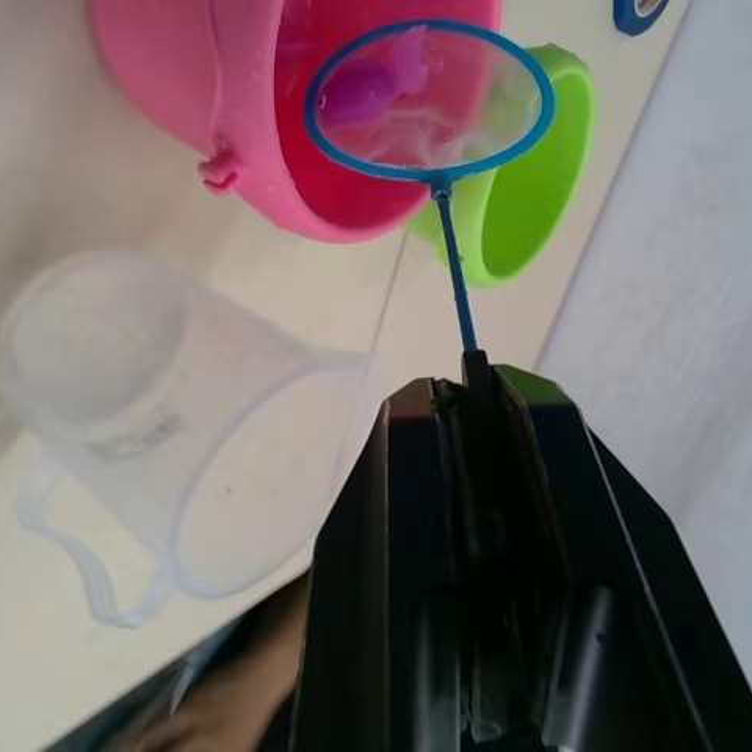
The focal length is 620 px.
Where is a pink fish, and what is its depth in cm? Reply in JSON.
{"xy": [361, 90], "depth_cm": 18.9}
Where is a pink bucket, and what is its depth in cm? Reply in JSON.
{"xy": [218, 71], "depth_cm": 14.6}
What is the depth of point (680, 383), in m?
0.716
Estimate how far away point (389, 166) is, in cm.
16.6
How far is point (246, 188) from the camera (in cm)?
16.9
